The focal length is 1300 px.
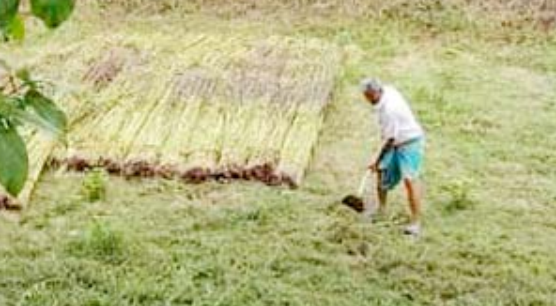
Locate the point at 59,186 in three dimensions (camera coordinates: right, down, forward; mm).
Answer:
(-1442, 224, 8515)

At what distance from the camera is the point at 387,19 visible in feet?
46.7

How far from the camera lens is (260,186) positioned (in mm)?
8643

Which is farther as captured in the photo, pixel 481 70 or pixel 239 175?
pixel 481 70

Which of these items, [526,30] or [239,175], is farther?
[526,30]

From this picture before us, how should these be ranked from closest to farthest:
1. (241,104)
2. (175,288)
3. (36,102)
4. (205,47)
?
(36,102) < (175,288) < (241,104) < (205,47)

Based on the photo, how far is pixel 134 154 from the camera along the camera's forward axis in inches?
353

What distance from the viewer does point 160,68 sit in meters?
11.0

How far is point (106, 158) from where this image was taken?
29.2 feet

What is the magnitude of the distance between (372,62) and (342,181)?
144 inches

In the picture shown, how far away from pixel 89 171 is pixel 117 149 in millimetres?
315

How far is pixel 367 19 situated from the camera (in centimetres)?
1418

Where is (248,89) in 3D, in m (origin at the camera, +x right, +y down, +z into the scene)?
(-0.23, -0.51, 10.35)

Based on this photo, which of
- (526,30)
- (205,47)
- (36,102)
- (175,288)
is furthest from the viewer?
(526,30)

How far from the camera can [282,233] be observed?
7848mm

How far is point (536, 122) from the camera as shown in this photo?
10.6 meters

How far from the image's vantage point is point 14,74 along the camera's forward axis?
2.73 meters

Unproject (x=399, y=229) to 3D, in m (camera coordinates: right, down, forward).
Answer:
(0.73, 0.47, 8.01)

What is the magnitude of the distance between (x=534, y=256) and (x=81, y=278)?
8.57 feet

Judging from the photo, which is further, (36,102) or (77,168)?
(77,168)

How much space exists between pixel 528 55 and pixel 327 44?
2.08 meters

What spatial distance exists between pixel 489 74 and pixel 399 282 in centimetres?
548

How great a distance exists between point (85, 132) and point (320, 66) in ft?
8.80
